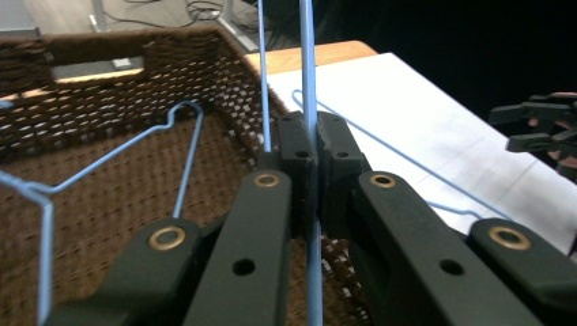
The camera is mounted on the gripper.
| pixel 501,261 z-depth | 5.6cm |
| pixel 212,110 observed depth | 41.1cm |
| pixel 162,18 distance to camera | 182.9cm |
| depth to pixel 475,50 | 116.8cm |
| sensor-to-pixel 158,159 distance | 33.9cm |
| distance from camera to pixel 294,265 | 29.8cm |
